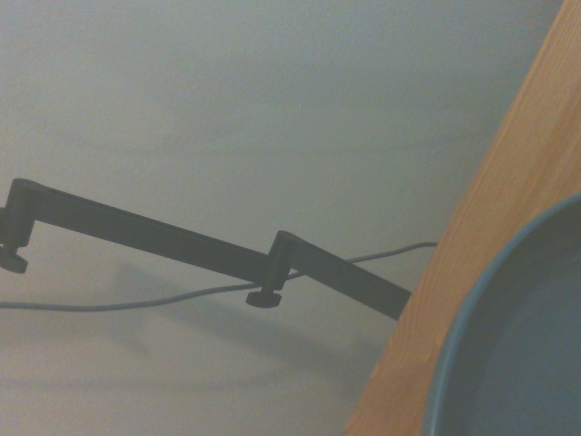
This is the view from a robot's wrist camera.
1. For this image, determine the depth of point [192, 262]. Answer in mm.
538 millimetres
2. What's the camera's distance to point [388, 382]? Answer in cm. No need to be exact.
45 centimetres
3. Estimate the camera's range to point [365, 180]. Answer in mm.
758 millimetres
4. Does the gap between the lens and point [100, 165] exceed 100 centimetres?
no
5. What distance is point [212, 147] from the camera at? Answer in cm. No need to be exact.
66 centimetres
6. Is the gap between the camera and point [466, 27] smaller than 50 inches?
yes
